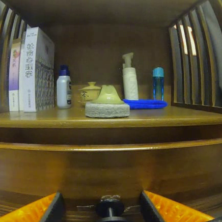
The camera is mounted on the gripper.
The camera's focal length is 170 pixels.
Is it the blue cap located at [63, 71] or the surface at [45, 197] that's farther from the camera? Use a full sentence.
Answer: Between the blue cap located at [63, 71] and the surface at [45, 197], the object deeper in the scene is the blue cap located at [63, 71].
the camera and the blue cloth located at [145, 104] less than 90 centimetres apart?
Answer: yes
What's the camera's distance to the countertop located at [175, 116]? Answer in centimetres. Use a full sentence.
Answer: The range from the camera to the countertop located at [175, 116] is 27.8 centimetres.
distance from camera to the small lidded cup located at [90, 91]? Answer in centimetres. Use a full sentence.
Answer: In camera coordinates, the small lidded cup located at [90, 91] has a depth of 45.5 centimetres.
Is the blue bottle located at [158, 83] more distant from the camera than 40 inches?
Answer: no
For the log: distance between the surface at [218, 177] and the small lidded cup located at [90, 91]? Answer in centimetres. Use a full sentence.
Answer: The distance from the surface at [218, 177] to the small lidded cup located at [90, 91] is 38.7 centimetres.
